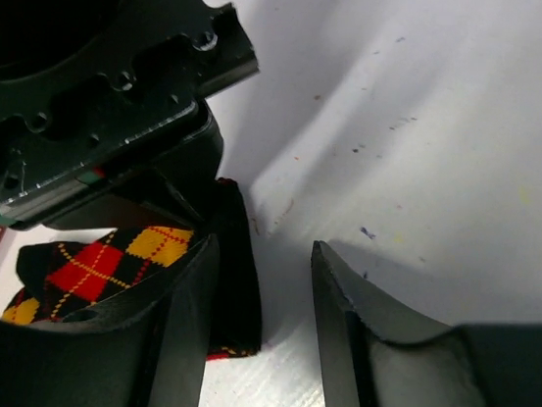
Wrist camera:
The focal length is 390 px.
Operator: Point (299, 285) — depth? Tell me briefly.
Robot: Estimated at 6.2 in.
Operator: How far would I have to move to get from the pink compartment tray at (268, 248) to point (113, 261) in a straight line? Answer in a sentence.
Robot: I'd need a view that shows the pink compartment tray, and this one doesn't.
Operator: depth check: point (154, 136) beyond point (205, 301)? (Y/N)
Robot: N
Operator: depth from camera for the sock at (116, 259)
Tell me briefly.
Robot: Close to 8.1 in.
